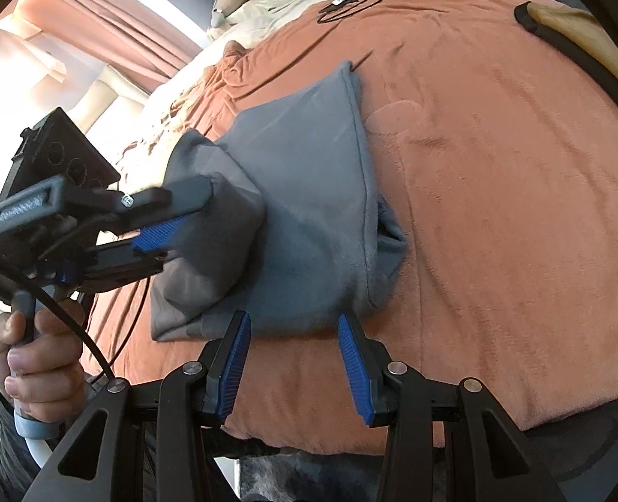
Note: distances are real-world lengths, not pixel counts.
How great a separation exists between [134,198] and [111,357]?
41.6 centimetres

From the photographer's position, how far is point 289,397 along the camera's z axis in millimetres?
181

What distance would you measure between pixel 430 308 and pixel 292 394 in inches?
4.56

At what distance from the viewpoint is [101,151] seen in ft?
3.779

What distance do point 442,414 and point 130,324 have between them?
17.59 inches

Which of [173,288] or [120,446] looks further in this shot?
[173,288]

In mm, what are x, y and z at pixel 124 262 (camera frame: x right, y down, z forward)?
(-97, 6, 118)

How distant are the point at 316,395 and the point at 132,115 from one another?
195.8cm

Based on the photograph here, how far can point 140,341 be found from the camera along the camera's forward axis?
0.322 m

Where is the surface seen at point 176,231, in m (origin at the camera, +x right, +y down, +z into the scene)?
(-0.078, -0.011, 0.146)

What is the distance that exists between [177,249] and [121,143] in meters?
1.686

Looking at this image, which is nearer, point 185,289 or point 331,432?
point 331,432

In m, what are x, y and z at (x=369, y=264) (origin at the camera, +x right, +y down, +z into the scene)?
(0.036, 0.008, 0.159)

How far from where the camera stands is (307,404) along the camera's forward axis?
17.1 cm

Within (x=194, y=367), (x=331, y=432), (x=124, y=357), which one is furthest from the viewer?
(x=124, y=357)

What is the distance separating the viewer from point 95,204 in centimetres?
8.3

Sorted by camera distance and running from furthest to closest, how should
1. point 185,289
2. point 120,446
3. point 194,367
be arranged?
point 185,289 → point 194,367 → point 120,446

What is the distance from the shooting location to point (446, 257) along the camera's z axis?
0.160 meters

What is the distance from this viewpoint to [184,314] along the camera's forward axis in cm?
23.3

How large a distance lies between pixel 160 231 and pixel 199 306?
0.102 metres

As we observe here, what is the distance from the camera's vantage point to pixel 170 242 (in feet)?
0.476

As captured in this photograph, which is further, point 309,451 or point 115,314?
point 115,314

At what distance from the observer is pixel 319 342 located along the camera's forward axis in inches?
7.40
